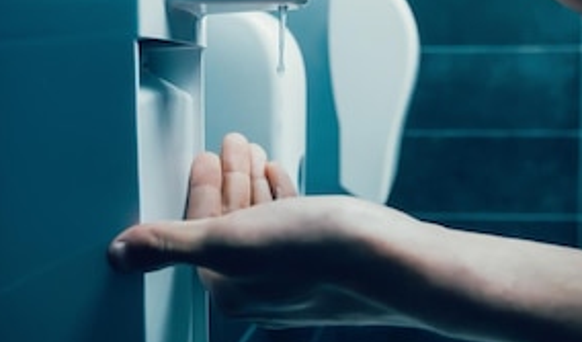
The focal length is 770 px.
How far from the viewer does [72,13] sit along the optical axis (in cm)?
43

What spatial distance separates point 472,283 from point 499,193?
1.59 m

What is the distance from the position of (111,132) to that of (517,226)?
1.75 metres

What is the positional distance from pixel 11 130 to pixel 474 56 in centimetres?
171

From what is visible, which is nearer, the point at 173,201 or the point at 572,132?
the point at 173,201

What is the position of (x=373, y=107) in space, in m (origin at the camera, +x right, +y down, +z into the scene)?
(0.12, -0.09, 1.10)

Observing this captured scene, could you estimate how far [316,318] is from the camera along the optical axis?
0.54 meters

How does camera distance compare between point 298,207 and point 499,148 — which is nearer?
point 298,207

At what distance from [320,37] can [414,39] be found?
14cm

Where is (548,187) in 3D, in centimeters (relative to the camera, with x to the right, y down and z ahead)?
(68, 4, 201)

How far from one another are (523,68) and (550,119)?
15 cm

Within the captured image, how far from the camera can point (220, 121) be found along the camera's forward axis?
68 cm

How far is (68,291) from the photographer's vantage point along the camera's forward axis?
458 mm

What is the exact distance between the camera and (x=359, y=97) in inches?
43.2

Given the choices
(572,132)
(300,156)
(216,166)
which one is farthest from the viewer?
(572,132)

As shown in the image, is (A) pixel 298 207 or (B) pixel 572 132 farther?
(B) pixel 572 132

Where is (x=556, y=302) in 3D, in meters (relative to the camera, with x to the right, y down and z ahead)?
(0.18, 0.09, 0.51)

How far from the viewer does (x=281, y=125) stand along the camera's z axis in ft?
2.26

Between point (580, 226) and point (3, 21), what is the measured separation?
5.98 feet

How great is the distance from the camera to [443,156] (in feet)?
6.72

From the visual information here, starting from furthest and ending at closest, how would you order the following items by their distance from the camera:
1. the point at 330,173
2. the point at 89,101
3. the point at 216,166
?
the point at 330,173 → the point at 216,166 → the point at 89,101

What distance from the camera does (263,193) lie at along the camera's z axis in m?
0.58

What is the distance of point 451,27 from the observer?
201 centimetres
